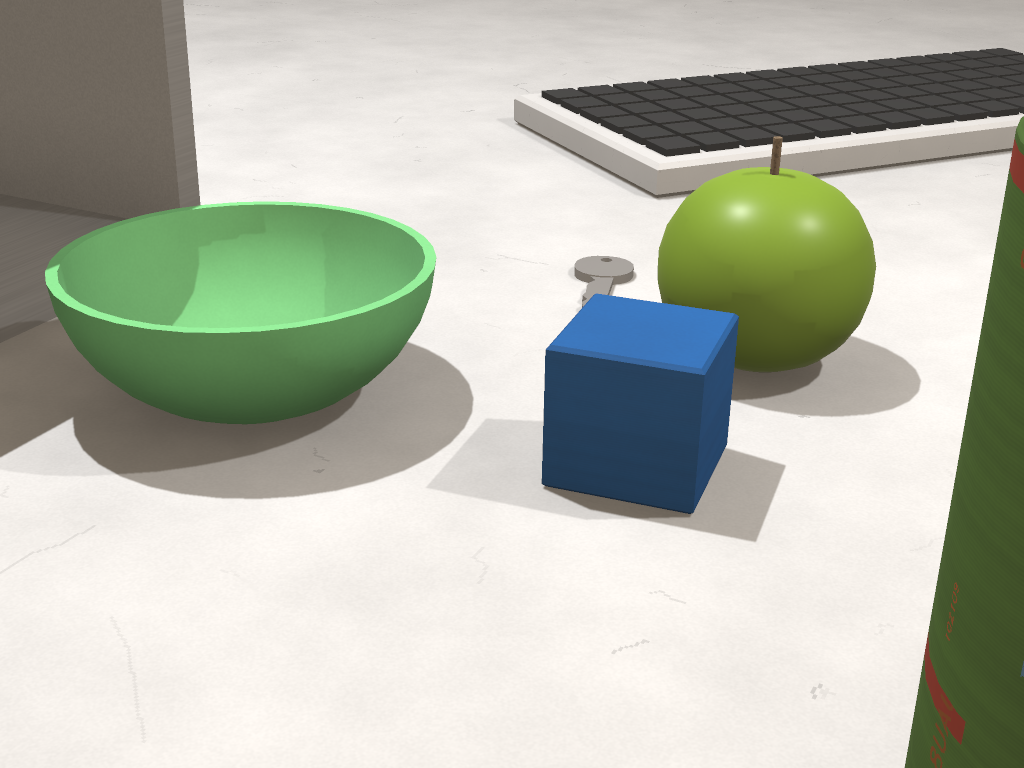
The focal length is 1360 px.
The distance from the camera to point (449, 348) is 401 mm.
Looking at the key at pixel (602, 274) and point (295, 365), the one further back is the key at pixel (602, 274).
From where the picture was taken, the bowl at pixel (243, 288) is about 402 mm away.
